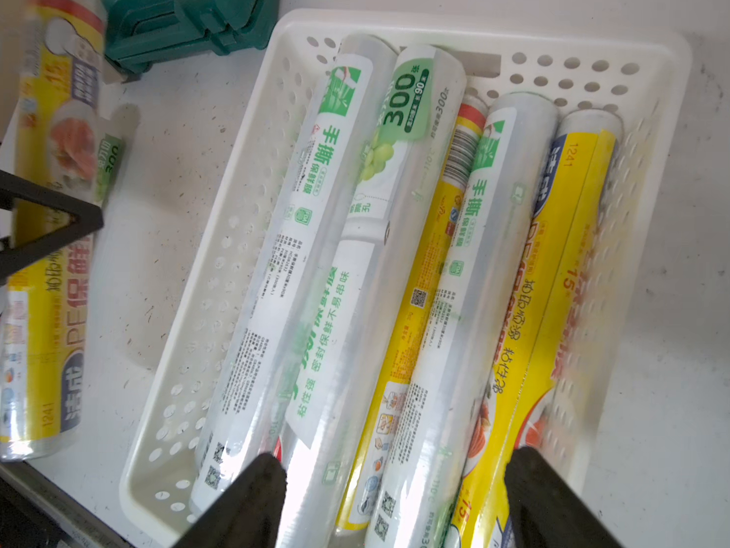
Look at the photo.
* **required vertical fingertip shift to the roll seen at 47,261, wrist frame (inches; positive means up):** 0.3
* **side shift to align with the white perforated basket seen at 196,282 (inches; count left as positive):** 5.4
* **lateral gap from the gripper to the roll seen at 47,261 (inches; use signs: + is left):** 8.4
